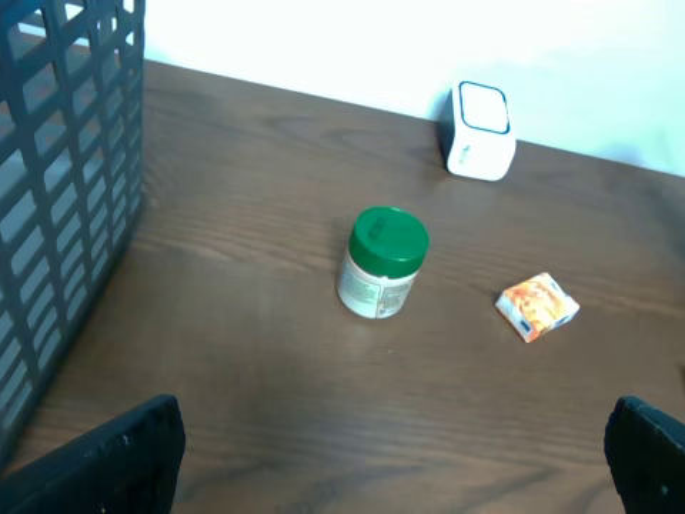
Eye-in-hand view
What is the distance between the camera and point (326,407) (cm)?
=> 36.2 centimeters
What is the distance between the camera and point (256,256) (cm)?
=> 45.1 centimeters
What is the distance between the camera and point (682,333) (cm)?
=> 49.4 centimeters
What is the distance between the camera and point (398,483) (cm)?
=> 33.3 centimeters
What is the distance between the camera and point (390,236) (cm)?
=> 38.1 centimeters
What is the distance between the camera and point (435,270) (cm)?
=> 48.5 centimeters
